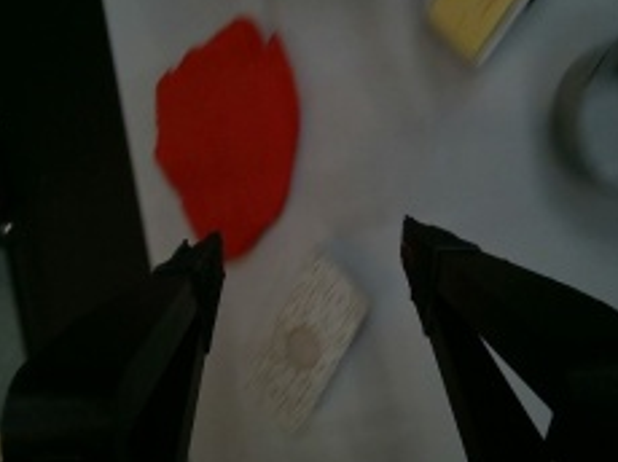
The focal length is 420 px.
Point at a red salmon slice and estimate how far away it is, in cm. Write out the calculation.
Pixel: (227, 127)
Edge pixels: (157, 139), (296, 139)
Size in pixels = 296 - 157 = 139 px
Real size ~ 8.5 cm
Distance from the camera = focal length * real size / size in pixels = 420 * 8.5 / 139 = 25.7 cm
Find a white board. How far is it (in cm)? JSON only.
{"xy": [377, 14], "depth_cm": 24.4}
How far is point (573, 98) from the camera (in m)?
0.230
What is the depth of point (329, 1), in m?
0.248
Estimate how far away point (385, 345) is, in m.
0.237
